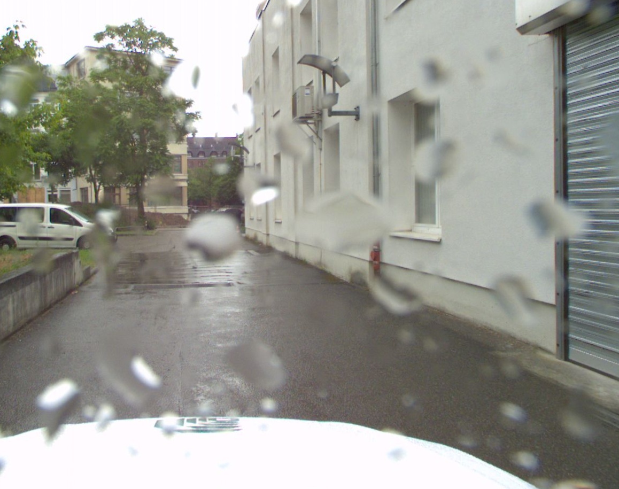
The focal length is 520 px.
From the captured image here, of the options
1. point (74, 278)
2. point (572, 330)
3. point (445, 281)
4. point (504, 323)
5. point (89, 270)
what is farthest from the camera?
point (89, 270)

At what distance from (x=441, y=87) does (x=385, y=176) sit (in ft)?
7.41

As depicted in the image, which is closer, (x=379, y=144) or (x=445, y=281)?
(x=445, y=281)

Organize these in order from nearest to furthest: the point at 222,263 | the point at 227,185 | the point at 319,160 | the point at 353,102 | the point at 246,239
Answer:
the point at 353,102, the point at 319,160, the point at 222,263, the point at 246,239, the point at 227,185

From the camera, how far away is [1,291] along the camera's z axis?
5.44m

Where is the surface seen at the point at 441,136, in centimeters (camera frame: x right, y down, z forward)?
(171, -150, 779)

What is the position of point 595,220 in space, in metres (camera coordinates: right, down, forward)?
(2.44, -0.22, 5.38)

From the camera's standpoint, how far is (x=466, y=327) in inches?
280

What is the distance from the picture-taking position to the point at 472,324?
23.8ft

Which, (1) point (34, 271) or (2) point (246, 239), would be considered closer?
(1) point (34, 271)

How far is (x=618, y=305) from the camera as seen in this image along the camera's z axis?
519 cm

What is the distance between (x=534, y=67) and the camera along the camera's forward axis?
597 centimetres

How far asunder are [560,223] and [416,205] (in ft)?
13.4

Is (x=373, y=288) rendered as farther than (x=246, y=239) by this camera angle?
No

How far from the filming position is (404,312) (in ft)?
26.2

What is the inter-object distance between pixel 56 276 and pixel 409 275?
5889 mm

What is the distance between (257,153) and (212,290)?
12.5 m

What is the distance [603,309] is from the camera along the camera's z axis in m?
5.38

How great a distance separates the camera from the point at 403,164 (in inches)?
382

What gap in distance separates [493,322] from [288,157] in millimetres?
9758

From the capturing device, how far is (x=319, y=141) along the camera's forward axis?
12.8m

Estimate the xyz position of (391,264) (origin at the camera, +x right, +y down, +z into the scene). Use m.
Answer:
(1.28, 0.34, 9.66)

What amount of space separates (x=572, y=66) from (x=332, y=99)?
16.8 feet
